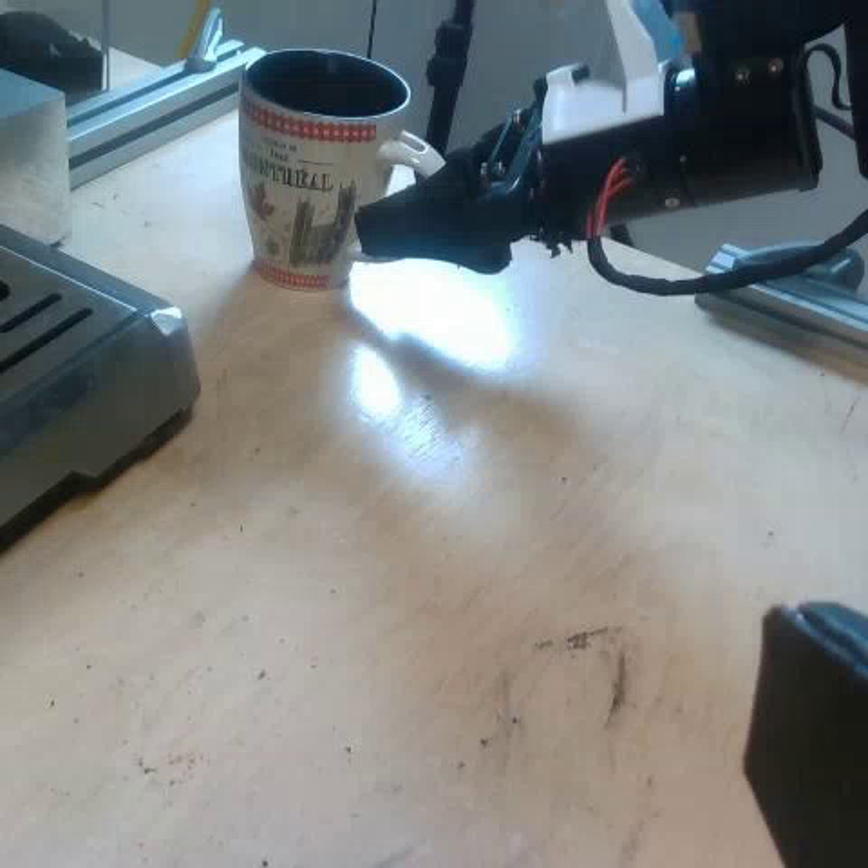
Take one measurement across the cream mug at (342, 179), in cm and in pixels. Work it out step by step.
Real span: about 11.4 cm
Edge pixels: (342, 53), (342, 284)
Apparent span = 284 - 53 = 231 px
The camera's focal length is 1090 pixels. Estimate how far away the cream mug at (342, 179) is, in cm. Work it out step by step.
Distance from the camera = focal length * real span / apparent span = 1090 * 11.4 / 231 = 53.8 cm
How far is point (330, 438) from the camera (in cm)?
47.7
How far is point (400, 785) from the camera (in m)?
0.348
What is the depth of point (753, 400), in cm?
53.5
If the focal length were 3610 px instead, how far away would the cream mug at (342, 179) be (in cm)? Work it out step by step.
Distance from the camera = focal length * real span / apparent span = 3610 * 11.4 / 231 = 178.2 cm
